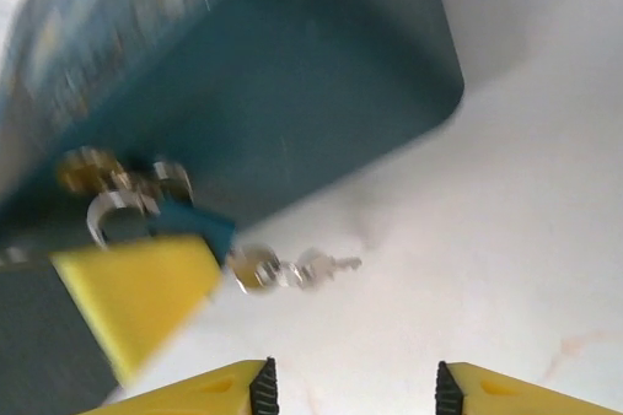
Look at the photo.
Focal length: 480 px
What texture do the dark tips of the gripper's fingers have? Ridged, with small teeth
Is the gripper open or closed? Open
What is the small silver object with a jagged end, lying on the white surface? A key
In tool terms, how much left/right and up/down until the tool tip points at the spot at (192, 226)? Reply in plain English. To center the spot at (192, 226) on the tool axis, the gripper moves 1.9 inches left and 0.2 inches up.
